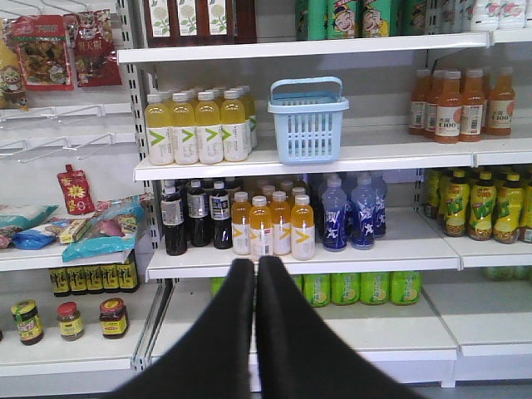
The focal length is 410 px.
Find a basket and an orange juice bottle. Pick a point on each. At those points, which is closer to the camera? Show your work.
Basket: at (307, 116), depth ≈ 99.2 cm
Orange juice bottle: at (450, 101), depth ≈ 113.3 cm
Comparison: 99.2 < 113.3
Closer to the camera: basket
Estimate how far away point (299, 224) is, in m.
1.137
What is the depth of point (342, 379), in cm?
6.3
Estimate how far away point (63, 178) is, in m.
1.422
